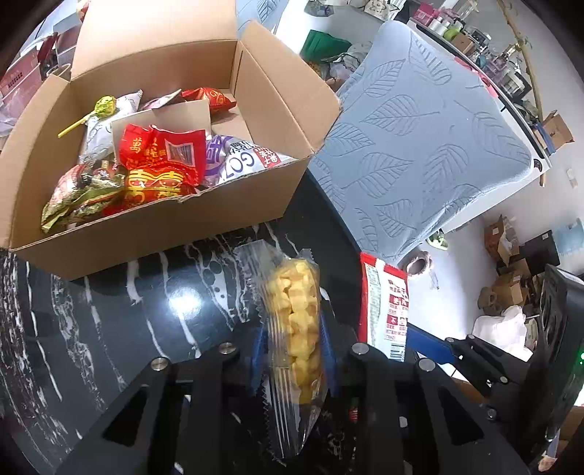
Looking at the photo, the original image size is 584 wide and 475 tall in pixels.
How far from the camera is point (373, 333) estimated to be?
14.6cm

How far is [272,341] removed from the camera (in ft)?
0.310

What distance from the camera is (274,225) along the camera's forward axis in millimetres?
209

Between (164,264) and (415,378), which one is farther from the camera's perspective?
(164,264)

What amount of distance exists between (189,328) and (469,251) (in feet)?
6.656

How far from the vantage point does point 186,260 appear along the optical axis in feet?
0.575

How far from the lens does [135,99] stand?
18.3cm

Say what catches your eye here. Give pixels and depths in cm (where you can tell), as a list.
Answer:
- lollipop (104,108)
- pale blue leaf-pattern cover (419,145): 37.4 cm
- black marble table (109,329): 13.4 cm
- open cardboard box (218,219): 15.4 cm

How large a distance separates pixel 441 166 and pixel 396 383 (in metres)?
0.453

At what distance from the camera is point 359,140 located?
0.444 m

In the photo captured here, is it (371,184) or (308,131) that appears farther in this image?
(371,184)

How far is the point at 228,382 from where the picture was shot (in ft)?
0.220

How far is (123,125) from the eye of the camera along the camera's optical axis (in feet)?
0.433

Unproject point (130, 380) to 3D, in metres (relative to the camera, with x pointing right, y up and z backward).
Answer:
(-0.133, -0.110, -0.125)

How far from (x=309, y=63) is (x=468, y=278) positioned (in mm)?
2239

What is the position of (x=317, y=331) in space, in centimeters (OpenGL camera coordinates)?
(1.2, -3.9, -9.9)

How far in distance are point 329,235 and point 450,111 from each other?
0.399 m

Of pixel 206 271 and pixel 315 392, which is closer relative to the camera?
pixel 315 392
